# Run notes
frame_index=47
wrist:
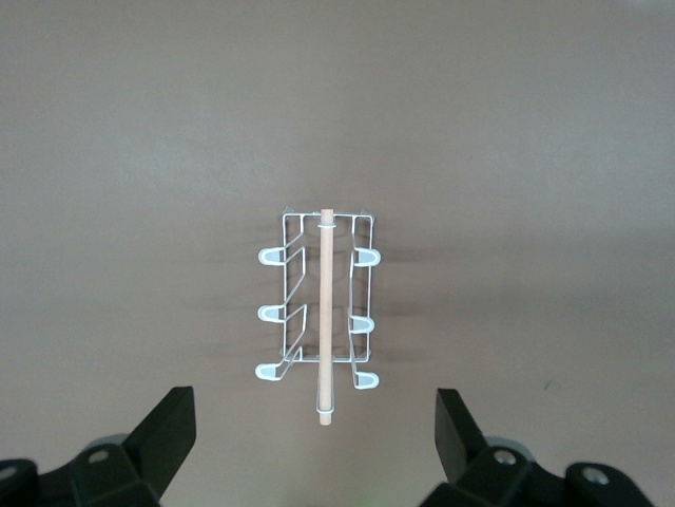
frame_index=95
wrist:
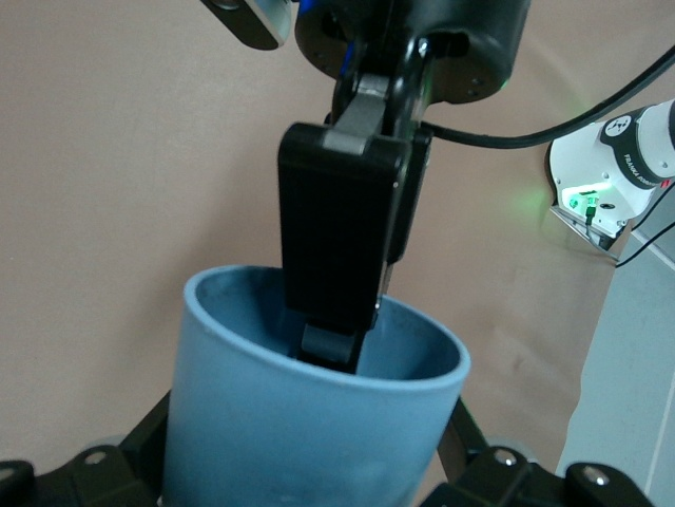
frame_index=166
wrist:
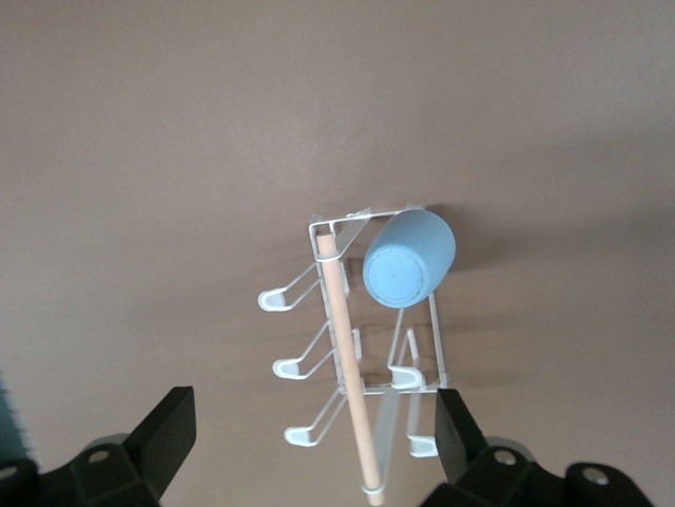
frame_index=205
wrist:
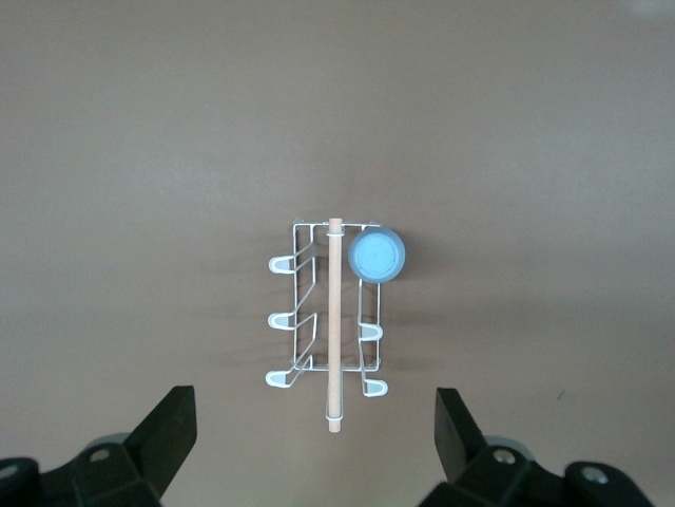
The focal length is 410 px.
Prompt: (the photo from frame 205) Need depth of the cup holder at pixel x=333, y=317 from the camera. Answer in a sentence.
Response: As far as I can tell, the cup holder at pixel x=333, y=317 is 46.2cm from the camera.

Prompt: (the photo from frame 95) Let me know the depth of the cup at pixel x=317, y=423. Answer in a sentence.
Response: Measured from the camera, the cup at pixel x=317, y=423 is 9.7cm away.

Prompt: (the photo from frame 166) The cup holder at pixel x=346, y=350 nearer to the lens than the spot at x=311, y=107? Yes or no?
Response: Yes.

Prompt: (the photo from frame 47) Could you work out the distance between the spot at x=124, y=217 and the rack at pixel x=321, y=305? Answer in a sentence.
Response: distance from the spot at x=124, y=217 to the rack at pixel x=321, y=305 is roughly 35.5cm

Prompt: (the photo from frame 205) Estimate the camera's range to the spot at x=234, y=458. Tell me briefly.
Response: The camera depth at the spot at x=234, y=458 is 67.0cm.

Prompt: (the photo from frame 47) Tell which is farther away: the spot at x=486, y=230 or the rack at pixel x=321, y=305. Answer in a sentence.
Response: Looking at the spot at x=486, y=230 and the rack at pixel x=321, y=305, the one further back is the spot at x=486, y=230.

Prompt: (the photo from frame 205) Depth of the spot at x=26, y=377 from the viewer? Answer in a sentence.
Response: Seen from the camera, the spot at x=26, y=377 lies at a depth of 65.7cm.

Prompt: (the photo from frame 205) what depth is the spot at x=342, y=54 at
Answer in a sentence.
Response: The camera's distance to the spot at x=342, y=54 comes out to 58.7cm.

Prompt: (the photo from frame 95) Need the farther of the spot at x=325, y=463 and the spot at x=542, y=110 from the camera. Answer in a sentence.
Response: Depth comparison of the spot at x=325, y=463 and the spot at x=542, y=110: the farther is the spot at x=542, y=110.

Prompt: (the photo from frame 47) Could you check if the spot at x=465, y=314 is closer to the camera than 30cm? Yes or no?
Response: No.

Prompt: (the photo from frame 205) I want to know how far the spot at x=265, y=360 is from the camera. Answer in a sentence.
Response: Relative to the camera, the spot at x=265, y=360 sits at a depth of 64.8cm.

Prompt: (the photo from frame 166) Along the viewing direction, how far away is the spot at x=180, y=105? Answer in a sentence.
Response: The estimated depth of the spot at x=180, y=105 from the camera is 48.7cm.

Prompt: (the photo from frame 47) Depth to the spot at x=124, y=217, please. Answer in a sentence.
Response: The camera sees the spot at x=124, y=217 at a depth of 60.5cm.

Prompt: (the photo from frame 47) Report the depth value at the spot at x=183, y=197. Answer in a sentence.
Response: From where the picture was taken, the spot at x=183, y=197 is about 60.2cm away.

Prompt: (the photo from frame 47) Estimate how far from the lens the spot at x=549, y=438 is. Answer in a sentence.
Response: The camera's distance to the spot at x=549, y=438 comes out to 66.8cm.

